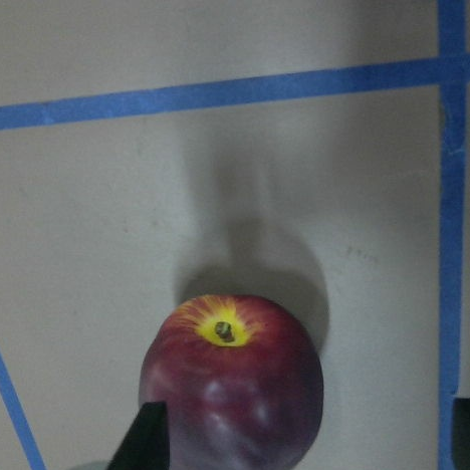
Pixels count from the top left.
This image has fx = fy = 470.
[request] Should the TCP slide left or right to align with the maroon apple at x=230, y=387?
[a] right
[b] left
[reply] b
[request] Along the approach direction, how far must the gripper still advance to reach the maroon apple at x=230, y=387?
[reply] 1.4 centimeters.
